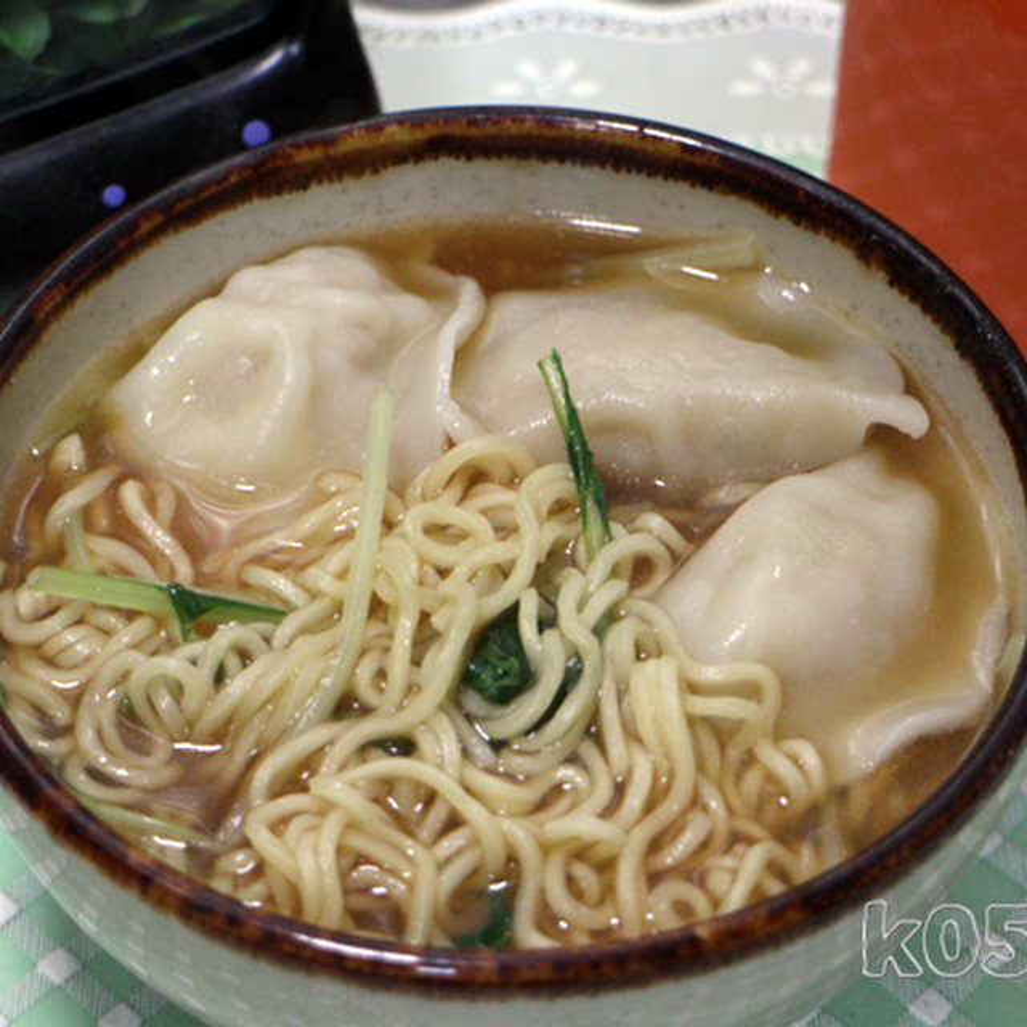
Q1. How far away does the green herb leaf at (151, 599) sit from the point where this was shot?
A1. Somewhere near 29.3 cm.

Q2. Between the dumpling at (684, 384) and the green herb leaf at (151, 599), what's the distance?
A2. About 9.1 cm, straight-line.

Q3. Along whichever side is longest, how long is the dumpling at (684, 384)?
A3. Around 7.4 cm, longest side.

